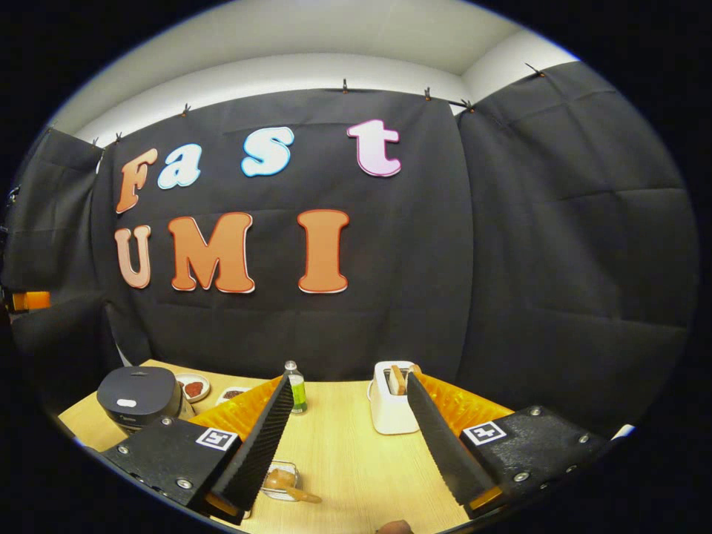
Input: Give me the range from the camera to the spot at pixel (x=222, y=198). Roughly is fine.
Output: about 72 cm
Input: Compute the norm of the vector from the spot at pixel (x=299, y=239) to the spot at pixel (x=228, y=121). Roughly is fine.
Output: about 68 cm
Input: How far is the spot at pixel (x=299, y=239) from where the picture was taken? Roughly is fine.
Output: about 76 cm
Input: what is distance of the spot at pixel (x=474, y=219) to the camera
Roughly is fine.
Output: about 82 cm
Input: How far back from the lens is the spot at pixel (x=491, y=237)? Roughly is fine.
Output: about 74 cm
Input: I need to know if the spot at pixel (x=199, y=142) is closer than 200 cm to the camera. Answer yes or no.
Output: yes
